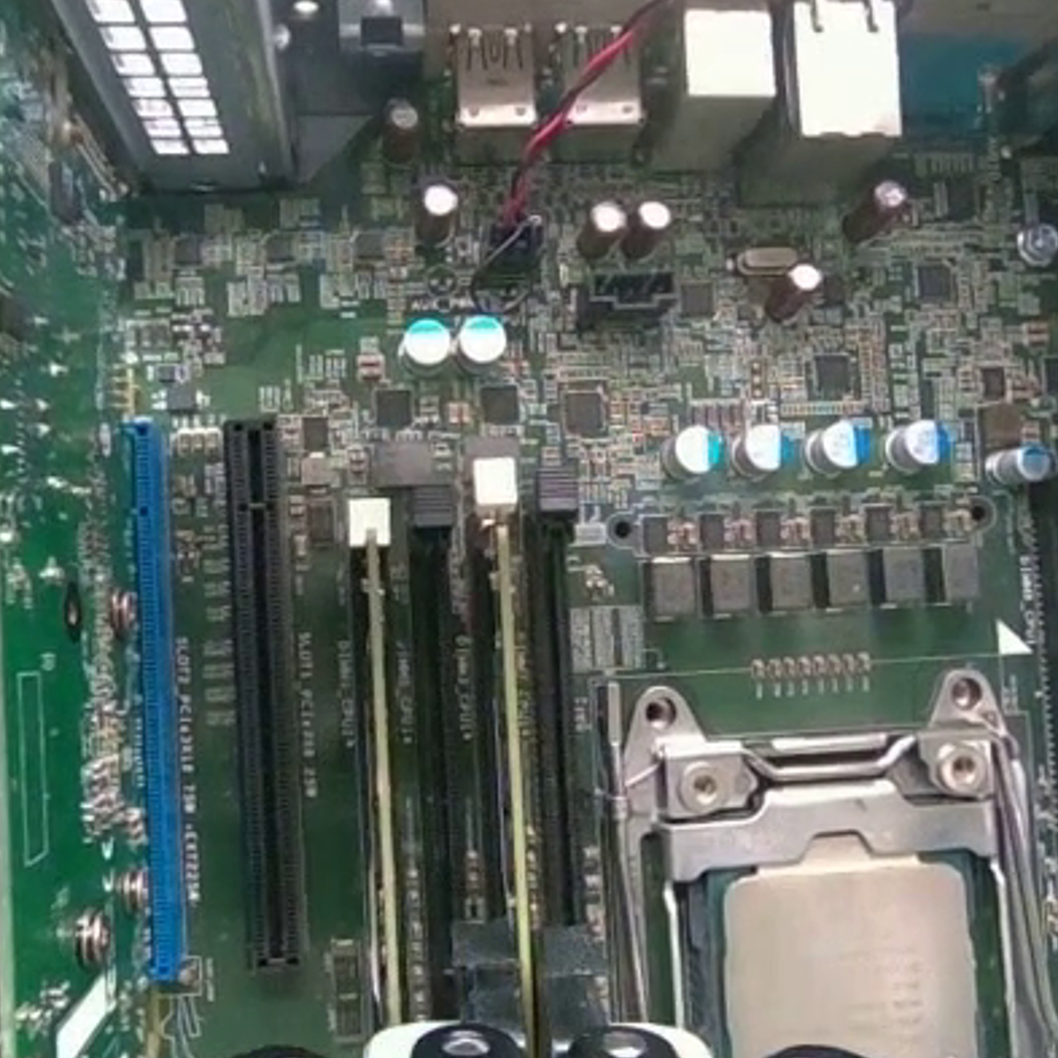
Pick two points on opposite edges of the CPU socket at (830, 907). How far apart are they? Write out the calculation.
Real size ≈ 7.4 cm
Edges: (625, 917), (1039, 898)
Apparent size = sqrt((1039 - 625)^2 + (917 - 898)^2) = 414 px
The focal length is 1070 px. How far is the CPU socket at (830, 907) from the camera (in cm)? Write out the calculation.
Distance = focal length * real size / apparent size = 1070 * 7.4 / 414 = 19.1 cm
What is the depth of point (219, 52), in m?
0.14
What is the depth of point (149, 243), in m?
0.18
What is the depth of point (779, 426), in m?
0.19
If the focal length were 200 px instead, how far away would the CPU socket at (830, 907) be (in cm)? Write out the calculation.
Distance = focal length * real size / apparent size = 200 * 7.4 / 414 = 3.6 cm
